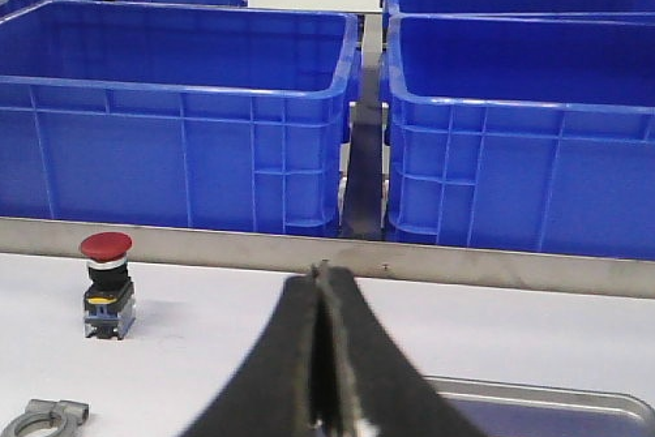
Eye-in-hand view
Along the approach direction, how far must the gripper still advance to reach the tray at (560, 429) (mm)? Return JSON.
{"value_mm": 223}

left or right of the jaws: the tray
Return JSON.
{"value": "right"}

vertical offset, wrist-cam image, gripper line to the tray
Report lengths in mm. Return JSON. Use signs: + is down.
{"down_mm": 241}

